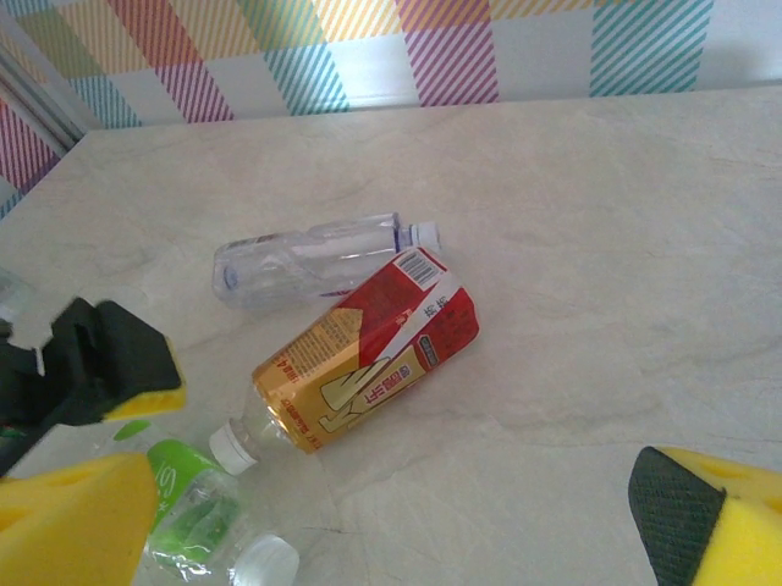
Depth-wise, along the approach, the labelled bottle at x=324, y=261 lies in front of the fingers by 0.269 metres.
The lateral shift required before the jaws line up with the labelled bottle at x=324, y=261 is 0.049 metres left.
